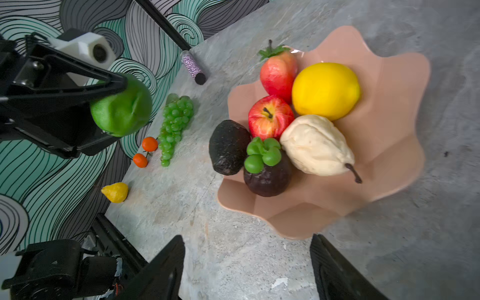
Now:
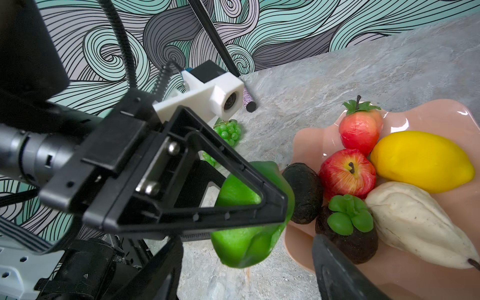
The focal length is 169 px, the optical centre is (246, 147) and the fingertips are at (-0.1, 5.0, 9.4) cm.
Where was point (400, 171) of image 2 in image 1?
[307, 105]
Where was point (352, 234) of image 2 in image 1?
[263, 170]
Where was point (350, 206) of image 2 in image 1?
[259, 146]
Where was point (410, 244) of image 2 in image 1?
[309, 165]
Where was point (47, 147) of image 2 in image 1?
out of view
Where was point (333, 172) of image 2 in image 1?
[253, 120]
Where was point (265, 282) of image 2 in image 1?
[220, 234]
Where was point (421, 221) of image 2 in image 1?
[313, 143]
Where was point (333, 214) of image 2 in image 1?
[248, 158]
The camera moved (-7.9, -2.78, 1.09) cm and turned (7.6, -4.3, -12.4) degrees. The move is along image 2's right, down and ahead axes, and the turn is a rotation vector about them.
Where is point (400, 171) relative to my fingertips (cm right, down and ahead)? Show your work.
In image 1: (307, 105)
Lens distortion: small
Corrected for the turn = (307, 105) rotated by (-7.6, 4.3, 12.4) degrees = (326, 143)
Shift in x = 326 - 400 = -74 px
Pixels from centre = 326 - 246 = 80 px
Depth = (focal length * move right - pixels from centre * move ahead) / shift = (169 * (-7.9) - 80 * 1.09) / (-74) = (-1335.1 - 87.2) / (-74) = -1422.3 / (-74) = 19.2 cm
Right of the camera ≈ 17.4 cm
Down from the camera ≈ 2.6 cm
From the fingertips = (right, down, depth) - fingertips = (17.4, 2.6, 19.2) - (-0.1, 5.0, 9.4) = (17.5, -2.4, 9.8) cm
Is that point where the fingertips would close? no
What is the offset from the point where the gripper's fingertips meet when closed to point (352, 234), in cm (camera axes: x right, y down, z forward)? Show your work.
In image 1: (263, 170)
Lens distortion: small
Corrected for the turn = (263, 170) rotated by (-7.6, 4.3, 12.4) degrees = (268, 198)
Shift in x = 268 - 352 = -84 px
Pixels from centre = 268 - 246 = 22 px
Depth = (focal length * move right - pixels from centre * move ahead) / shift = (169 * (-7.9) - 22 * 1.09) / (-84) = (-1335.1 - 23.98) / (-84) = -1359.08 / (-84) = 16.2 cm
Right of the camera ≈ 10.1 cm
Down from the camera ≈ 7.8 cm
From the fingertips = (right, down, depth) - fingertips = (10.1, 7.8, 16.2) - (-0.1, 5.0, 9.4) = (10.2, 2.8, 6.8) cm
Is that point where the fingertips would close? no
